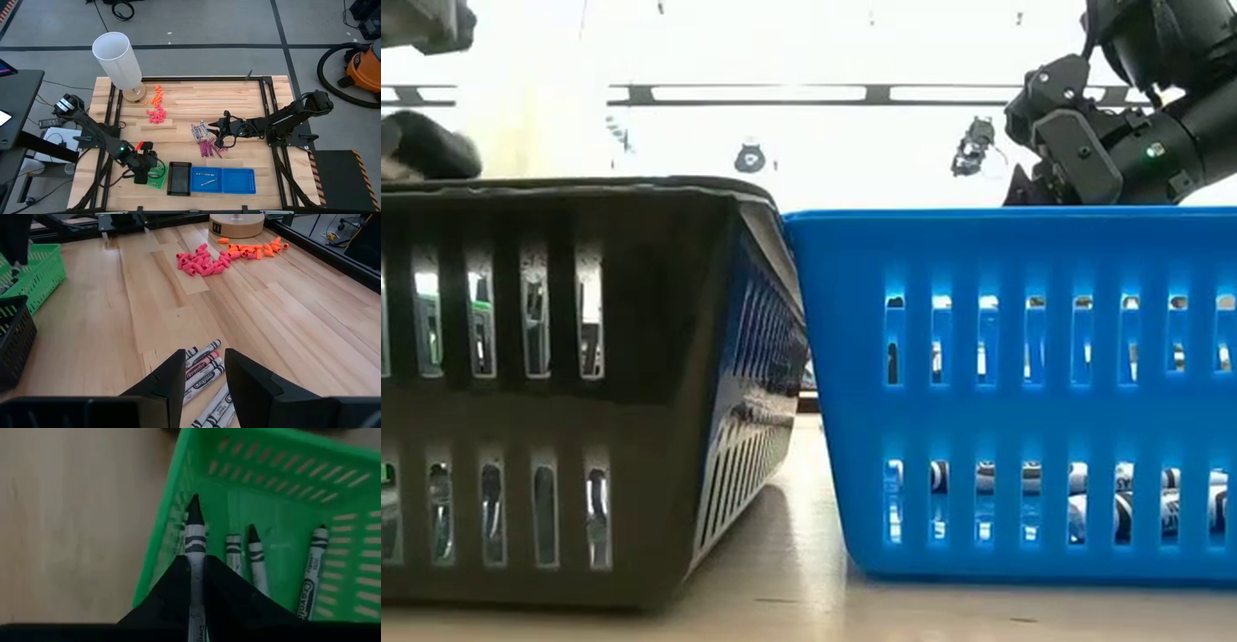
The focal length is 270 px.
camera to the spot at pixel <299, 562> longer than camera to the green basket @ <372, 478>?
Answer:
yes
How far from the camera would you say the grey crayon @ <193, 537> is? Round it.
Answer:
10cm, roughly.
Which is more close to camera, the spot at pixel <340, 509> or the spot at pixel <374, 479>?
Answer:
The spot at pixel <374, 479> is closer.
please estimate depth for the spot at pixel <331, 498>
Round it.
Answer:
16cm or so.
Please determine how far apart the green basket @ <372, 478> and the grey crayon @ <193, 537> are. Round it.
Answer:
About 9cm, straight-line.
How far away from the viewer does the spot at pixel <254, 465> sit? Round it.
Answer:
15cm, roughly.
